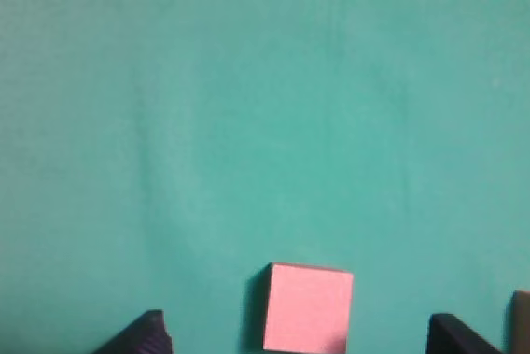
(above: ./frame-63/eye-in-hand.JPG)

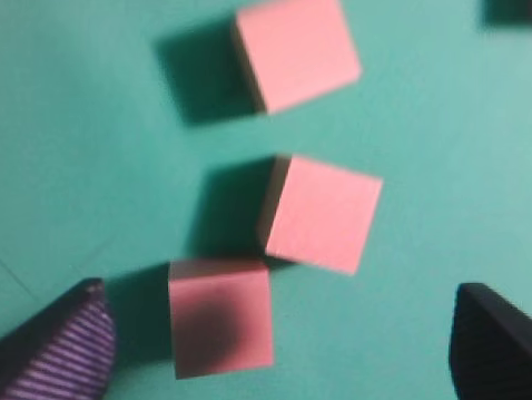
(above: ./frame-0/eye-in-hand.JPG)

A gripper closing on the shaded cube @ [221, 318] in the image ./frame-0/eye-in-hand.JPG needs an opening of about 33 millimetres.
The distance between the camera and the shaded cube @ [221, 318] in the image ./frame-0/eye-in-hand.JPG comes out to 176 millimetres.
